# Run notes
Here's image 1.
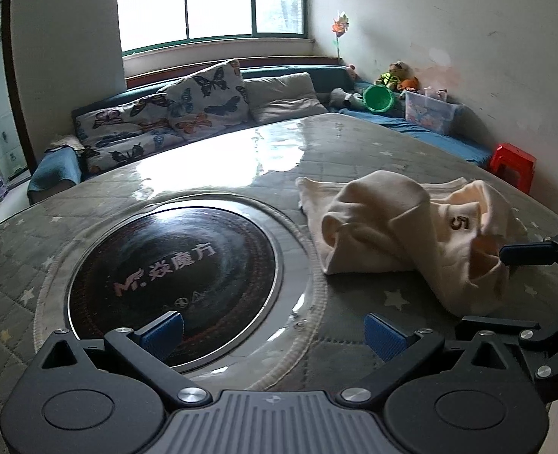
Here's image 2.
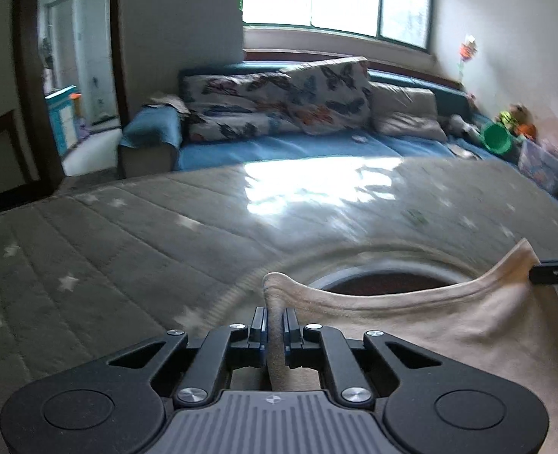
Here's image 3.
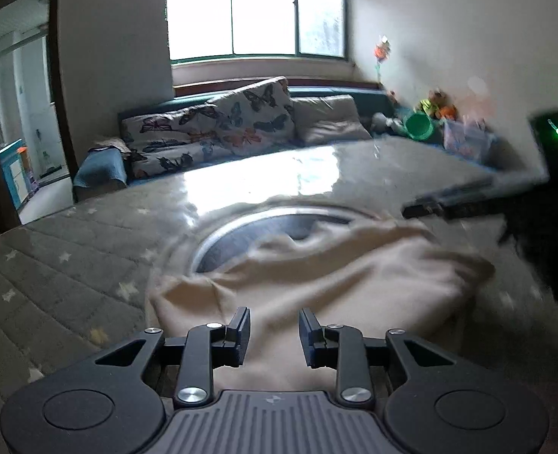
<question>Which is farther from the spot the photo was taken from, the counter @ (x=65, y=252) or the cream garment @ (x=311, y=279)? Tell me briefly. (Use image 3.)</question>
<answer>The counter, I'd say.</answer>
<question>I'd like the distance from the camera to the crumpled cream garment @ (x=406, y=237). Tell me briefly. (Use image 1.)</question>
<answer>About 9.0 inches.</answer>
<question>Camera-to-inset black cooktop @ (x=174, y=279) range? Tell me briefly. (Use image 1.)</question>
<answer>10.1 inches or so.</answer>
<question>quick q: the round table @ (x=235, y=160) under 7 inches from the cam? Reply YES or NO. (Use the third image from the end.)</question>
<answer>NO</answer>
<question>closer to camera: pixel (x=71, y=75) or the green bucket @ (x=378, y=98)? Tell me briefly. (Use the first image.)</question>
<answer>That would be pixel (x=71, y=75).</answer>
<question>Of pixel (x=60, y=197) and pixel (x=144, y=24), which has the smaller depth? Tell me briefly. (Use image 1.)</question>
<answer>Pixel (x=60, y=197) is closest.</answer>
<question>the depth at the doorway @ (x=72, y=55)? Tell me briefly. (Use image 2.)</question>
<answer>Approximately 97.2 inches.</answer>
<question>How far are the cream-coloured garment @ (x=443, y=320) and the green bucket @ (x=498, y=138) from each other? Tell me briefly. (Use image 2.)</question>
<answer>About 87.5 inches apart.</answer>
